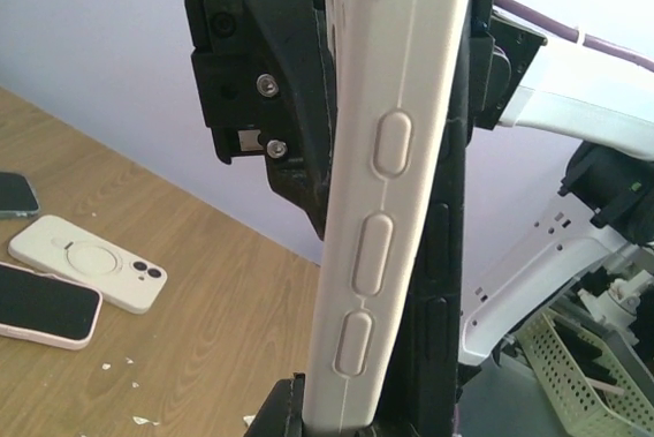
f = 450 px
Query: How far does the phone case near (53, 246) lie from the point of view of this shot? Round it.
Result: The estimated depth of the phone case near (53, 246) from the camera is 47 centimeters.
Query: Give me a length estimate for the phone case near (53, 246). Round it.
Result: The longest measurement of the phone case near (53, 246) is around 15 centimeters.
